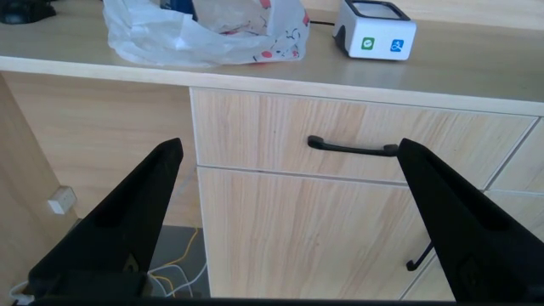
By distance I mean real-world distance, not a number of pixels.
1. What is the distance between the spot at (45, 126) and the spot at (412, 217), measured point to point? Round it.
1.16 meters
2. is the spot at (412, 217) behind the spot at (490, 240) depth-wise
Yep.
3. Which is more close to camera, the spot at (222, 151) or the spot at (45, 126)?
the spot at (222, 151)
4. which one closer to camera, the spot at (441, 190) or the spot at (499, 172)?
The nearer one is the spot at (441, 190).
